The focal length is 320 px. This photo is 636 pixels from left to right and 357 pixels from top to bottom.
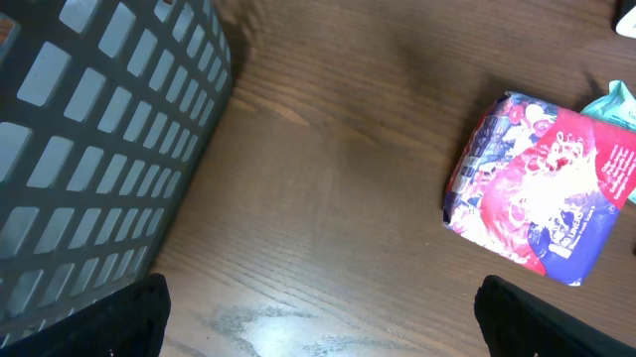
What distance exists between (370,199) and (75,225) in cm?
23.8

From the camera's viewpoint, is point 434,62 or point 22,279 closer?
point 22,279

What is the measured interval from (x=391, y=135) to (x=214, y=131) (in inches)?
7.28

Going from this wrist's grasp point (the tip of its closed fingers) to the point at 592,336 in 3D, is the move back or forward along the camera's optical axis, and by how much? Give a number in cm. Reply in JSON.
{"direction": "back", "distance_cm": 3.5}

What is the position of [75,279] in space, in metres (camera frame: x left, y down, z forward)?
(0.155, 0.063, 0.202)

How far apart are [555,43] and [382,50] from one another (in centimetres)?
18.1

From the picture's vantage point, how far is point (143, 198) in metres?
0.245

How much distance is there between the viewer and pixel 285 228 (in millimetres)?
326

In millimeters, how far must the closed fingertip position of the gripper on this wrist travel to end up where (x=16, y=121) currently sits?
134

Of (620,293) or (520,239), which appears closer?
(520,239)

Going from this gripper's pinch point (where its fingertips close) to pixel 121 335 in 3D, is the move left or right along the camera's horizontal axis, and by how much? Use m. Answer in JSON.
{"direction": "left", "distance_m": 0.048}

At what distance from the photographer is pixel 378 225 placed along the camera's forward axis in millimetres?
322

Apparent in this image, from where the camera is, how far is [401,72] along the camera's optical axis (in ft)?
1.118

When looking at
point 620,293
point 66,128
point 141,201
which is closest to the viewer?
point 66,128

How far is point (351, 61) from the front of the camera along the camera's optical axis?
34.5 centimetres

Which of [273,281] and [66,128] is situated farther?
[273,281]

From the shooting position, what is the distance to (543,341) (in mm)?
69

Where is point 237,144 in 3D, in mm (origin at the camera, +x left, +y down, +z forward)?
(87, -37, 339)

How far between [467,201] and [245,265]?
215 millimetres

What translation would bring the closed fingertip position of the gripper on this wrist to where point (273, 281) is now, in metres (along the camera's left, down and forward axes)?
(0.045, 0.067, 0.224)

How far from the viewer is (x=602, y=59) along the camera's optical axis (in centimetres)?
33.1

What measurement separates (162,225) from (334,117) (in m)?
0.200

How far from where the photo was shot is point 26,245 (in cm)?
15.4

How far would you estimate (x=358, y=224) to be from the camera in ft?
1.059

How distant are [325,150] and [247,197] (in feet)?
0.307

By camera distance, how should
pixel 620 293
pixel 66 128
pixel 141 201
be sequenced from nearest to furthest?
pixel 66 128, pixel 141 201, pixel 620 293

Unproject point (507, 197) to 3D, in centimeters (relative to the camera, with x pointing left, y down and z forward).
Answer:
(-14.7, 1.5, 25.2)
